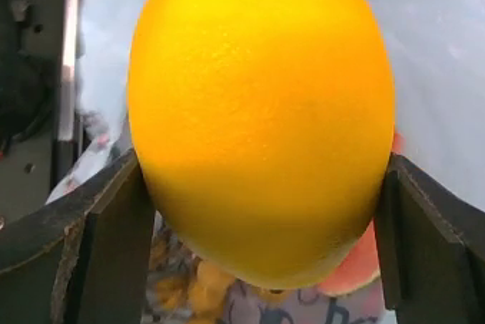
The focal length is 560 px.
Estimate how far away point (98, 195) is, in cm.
10.1
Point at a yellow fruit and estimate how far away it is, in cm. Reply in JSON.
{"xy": [262, 88], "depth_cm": 11.2}
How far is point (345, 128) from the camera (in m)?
0.12
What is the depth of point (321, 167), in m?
0.12
